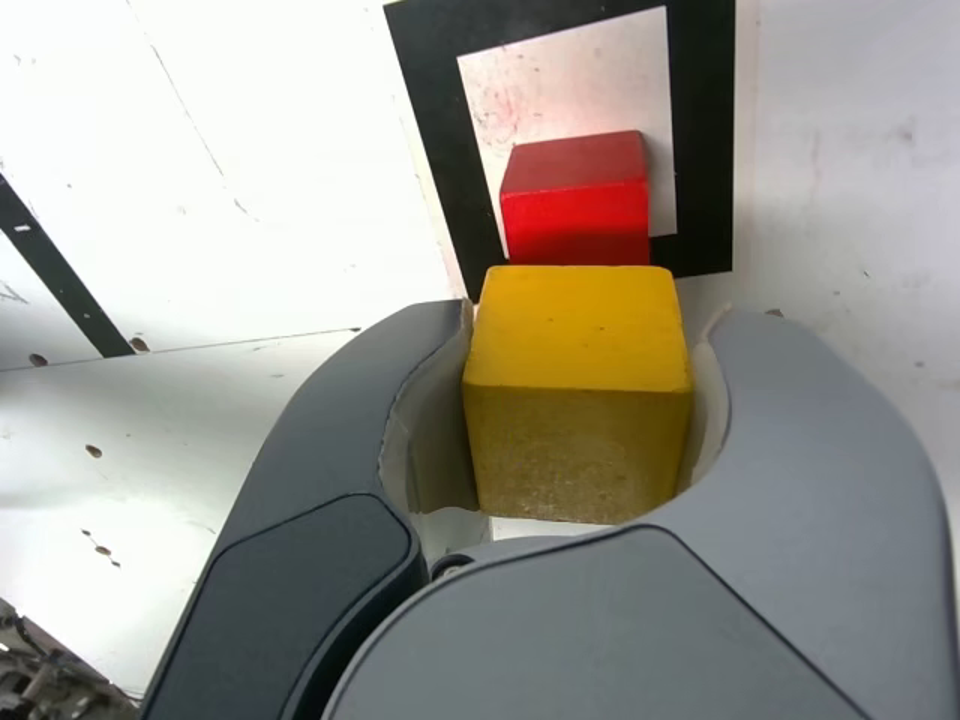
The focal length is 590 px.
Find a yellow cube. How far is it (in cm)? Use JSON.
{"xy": [576, 389], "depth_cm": 10.1}
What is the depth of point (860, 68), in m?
0.16
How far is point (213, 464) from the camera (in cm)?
32.5
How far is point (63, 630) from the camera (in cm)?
51.3
